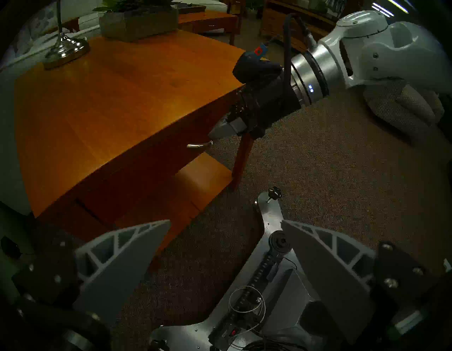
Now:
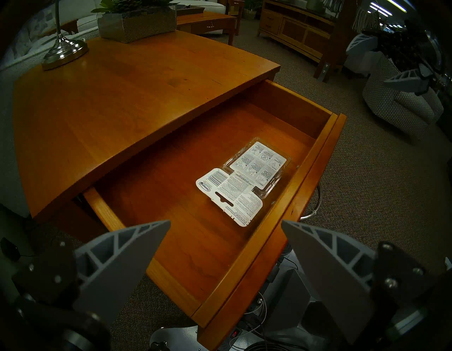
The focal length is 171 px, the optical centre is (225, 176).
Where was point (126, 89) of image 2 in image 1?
[128, 90]
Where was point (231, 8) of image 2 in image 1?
[233, 6]
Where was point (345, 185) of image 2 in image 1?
[345, 186]
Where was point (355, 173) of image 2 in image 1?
[355, 174]
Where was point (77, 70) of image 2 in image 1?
[79, 69]
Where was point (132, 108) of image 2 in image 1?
[134, 108]
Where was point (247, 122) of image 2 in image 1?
hidden
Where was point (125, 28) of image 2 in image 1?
[126, 27]
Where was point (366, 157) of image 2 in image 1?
[366, 157]
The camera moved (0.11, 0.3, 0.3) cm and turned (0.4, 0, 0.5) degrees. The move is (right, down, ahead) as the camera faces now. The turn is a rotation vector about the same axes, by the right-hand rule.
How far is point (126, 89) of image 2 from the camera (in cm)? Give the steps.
Match in image 1: (128, 90)
Lens distortion: too large to triangulate
Depth by eye ~ 26.9 cm
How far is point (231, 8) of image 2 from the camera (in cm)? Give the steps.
Match in image 1: (233, 6)
Lens distortion: too large to triangulate
Depth by eye ~ 261.5 cm
